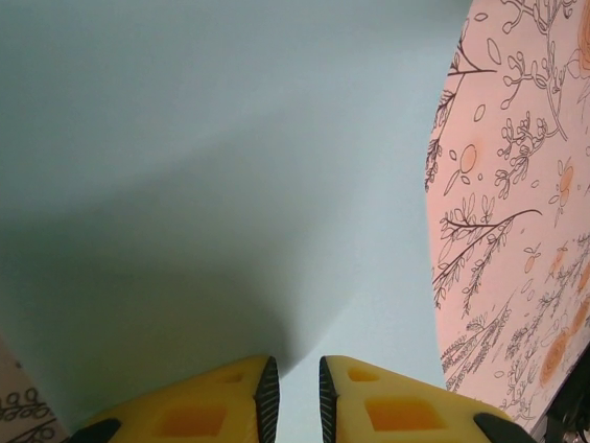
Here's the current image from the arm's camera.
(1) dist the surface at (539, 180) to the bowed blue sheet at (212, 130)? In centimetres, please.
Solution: Around 15.0 centimetres.
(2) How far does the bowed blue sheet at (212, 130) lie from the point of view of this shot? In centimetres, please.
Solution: Roughly 6.9 centimetres.
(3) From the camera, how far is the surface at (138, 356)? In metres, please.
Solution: 0.071 metres from the camera.
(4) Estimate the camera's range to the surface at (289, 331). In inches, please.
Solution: The surface at (289, 331) sits about 3.7 inches away.
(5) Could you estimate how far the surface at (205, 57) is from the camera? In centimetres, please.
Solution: Somewhere near 6.4 centimetres.
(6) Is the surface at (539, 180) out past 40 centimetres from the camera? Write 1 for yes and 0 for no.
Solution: 0
